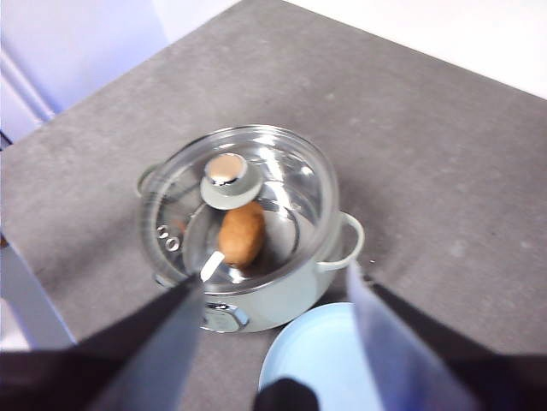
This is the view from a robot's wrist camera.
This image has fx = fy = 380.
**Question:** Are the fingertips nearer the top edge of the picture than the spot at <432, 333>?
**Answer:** Yes.

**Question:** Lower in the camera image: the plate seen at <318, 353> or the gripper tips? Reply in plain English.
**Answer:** The plate seen at <318, 353> is lower in the camera image.

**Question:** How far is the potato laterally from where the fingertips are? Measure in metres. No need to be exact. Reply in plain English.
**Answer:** The sideways correction needed to align the end effector with the potato is 0.04 metres to the left.

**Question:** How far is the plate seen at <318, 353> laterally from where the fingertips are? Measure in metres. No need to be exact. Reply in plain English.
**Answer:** The sideways correction needed to align the end effector with the plate is 0.05 metres to the right.

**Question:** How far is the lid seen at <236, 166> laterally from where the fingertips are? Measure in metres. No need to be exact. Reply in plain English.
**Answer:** The sideways correction needed to align the end effector with the lid seen at <236, 166> is 0.05 metres to the left.

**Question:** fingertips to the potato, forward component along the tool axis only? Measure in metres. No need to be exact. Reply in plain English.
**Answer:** Only counting the approach direction, the potato is forward of the fingertip plane by 0.30 metres.

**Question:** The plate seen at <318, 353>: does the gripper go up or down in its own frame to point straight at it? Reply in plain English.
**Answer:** In gripper coordinates, the vertical direction toward the plate seen at <318, 353> is down.

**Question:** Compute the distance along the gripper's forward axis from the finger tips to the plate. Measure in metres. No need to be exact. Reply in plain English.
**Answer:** The remaining forward travel before the fingers are even with the plate is 0.26 metres.

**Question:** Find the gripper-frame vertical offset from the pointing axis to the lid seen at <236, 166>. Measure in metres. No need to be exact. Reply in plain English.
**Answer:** The TCP, moving up or down in the gripper's frame to center on the lid seen at <236, 166>, needs to go 0.04 metres down.

